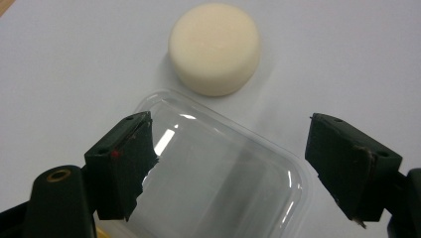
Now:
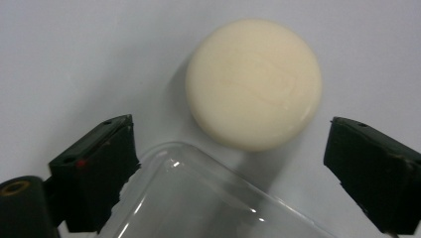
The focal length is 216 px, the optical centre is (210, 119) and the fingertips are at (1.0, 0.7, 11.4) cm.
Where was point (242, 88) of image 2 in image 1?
[202, 43]
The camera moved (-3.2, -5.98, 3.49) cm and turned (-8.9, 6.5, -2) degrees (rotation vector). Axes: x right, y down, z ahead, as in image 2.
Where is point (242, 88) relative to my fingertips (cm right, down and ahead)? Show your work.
Match in image 1: (202, 43)
Lens distortion: small
Without the rotation = (202, 43) rotated by (8.9, -6.5, 2) degrees = (179, 1)
Shift in y = 1 - 88 = -87 px
Pixels from centre = 1 - 119 = -118 px
Depth = (focal length * move down - pixels from centre * move ahead) / shift = (216 * (-5.98) - (-118) * 3.49) / (-87) = (-1291.68 - (-411.82)) / (-87) = -879.86 / (-87) = 10.1 cm
Right of the camera = (x - centre x) * depth / focal length = (242 - 210) * 10.1 / 216 = 1.5 cm
Down from the camera = (y - centre y) * depth / focal length = (88 - 119) * 10.1 / 216 = -1.4 cm
Offset = (right, down, depth) - fingertips = (1.5, -1.4, 10.1) - (1.0, 0.7, 11.4) = (0.5, -2.1, -1.3) cm
If I closed now, would that point be between the fingertips? no
